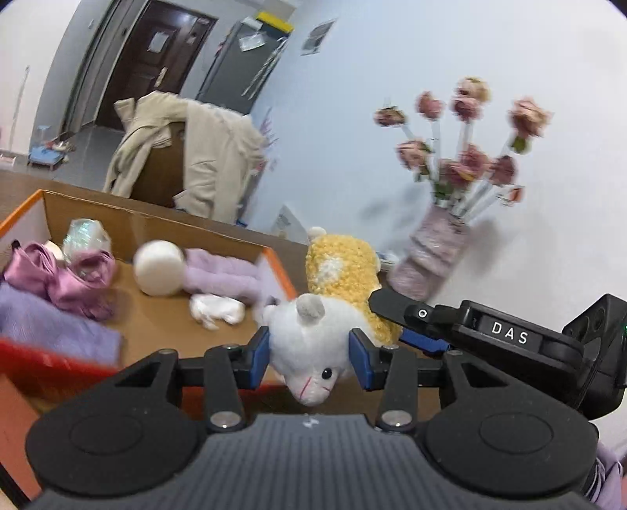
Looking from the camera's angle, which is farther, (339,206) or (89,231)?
(339,206)

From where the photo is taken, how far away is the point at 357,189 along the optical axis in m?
1.08

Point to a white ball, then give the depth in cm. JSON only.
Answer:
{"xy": [159, 266], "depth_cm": 28.2}

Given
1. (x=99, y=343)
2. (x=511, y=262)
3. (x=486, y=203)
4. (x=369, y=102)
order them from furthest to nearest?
(x=369, y=102) → (x=486, y=203) → (x=511, y=262) → (x=99, y=343)

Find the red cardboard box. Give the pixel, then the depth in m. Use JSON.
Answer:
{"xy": [149, 219], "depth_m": 0.313}

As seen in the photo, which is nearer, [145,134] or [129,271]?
[129,271]

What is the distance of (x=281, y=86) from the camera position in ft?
6.68

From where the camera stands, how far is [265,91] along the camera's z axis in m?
2.35

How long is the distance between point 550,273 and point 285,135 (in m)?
1.66

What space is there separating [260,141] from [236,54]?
6.445 ft

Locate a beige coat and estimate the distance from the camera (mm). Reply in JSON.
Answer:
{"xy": [191, 157], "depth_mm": 897}

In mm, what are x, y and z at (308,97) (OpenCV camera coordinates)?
(-27, -1009, 1598)

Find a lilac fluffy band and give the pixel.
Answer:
(223, 272)

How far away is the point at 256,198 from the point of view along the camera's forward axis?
1.89 meters

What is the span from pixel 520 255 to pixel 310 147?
3.841 feet

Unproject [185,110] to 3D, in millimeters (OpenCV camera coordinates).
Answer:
(-433, -517, 836)

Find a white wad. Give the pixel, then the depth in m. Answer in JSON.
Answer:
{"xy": [216, 308], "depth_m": 0.316}

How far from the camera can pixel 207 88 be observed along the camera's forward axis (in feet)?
7.42

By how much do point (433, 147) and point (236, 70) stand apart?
90.97 inches

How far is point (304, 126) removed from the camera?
1562 mm

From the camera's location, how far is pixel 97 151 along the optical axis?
7.781ft

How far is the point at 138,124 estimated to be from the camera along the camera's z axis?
2.512 ft
